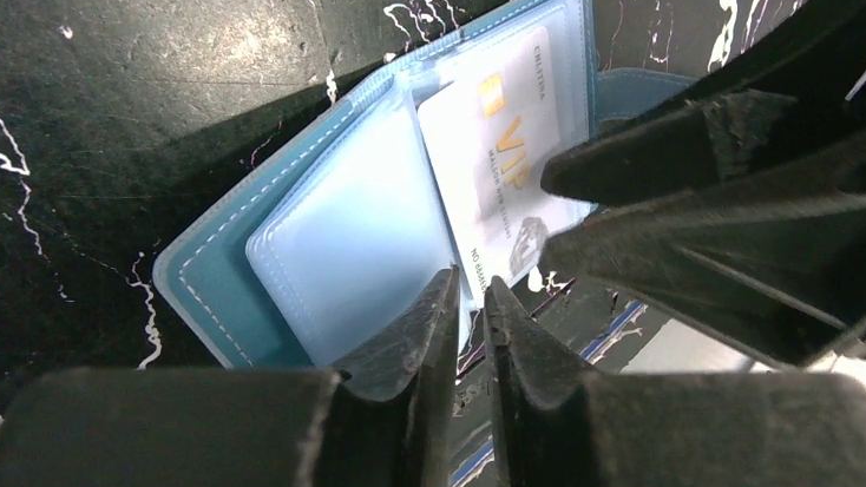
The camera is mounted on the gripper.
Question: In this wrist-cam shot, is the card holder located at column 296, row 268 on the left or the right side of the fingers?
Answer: left

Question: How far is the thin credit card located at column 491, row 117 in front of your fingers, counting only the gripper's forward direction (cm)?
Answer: 4.1 cm

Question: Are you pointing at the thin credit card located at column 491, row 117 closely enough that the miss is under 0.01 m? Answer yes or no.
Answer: no

